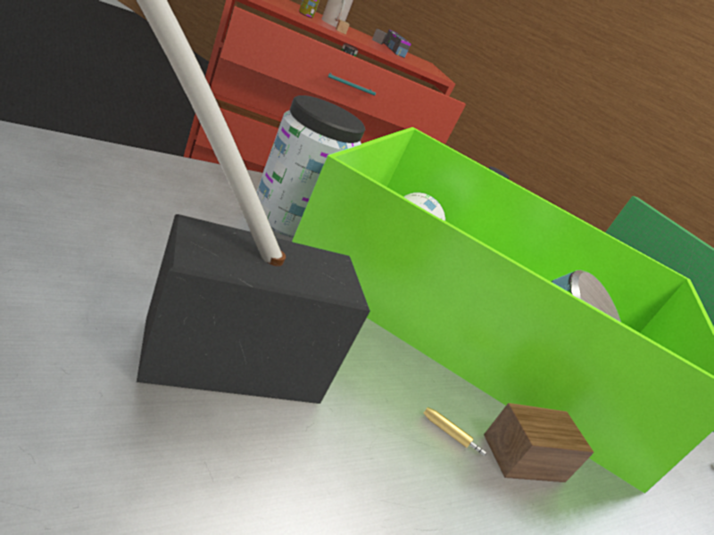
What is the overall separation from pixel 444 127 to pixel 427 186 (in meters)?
1.124

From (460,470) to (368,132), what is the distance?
166.1 centimetres

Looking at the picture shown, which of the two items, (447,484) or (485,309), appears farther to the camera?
(485,309)

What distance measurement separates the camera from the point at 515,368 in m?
0.461

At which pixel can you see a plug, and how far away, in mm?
(452, 429), 408 mm

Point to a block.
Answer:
[536,443]

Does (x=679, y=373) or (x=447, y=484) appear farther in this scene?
(x=679, y=373)

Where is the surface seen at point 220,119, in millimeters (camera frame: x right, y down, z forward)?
(-74, -80, 285)

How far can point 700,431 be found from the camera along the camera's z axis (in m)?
0.419

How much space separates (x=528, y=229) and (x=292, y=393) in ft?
1.383

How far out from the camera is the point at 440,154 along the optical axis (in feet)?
2.237

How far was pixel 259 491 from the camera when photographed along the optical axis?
307mm

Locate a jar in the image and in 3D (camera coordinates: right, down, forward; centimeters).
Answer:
[303,158], at (-5.3, -10.7, 52.0)

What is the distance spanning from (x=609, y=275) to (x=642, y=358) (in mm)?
256

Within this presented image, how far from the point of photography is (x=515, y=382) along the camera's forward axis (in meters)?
0.466

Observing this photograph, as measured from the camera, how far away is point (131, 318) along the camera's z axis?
378mm

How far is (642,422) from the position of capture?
434 millimetres

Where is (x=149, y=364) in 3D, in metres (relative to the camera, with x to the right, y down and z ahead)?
(-0.127, 0.059, 0.326)

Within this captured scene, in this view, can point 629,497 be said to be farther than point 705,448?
No

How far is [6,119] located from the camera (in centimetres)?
208.8
